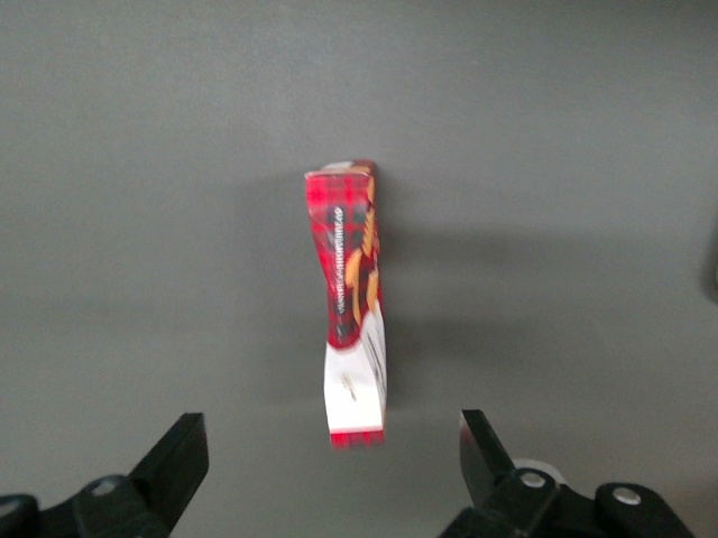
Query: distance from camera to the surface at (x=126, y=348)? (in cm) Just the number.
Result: 42.8
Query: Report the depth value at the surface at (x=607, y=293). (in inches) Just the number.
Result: 15.7
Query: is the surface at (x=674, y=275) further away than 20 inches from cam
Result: No.
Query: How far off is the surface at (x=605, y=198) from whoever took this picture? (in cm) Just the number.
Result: 37.5
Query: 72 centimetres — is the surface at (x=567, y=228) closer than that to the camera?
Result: Yes.
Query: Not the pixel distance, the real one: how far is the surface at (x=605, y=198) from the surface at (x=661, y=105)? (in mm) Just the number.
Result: 83
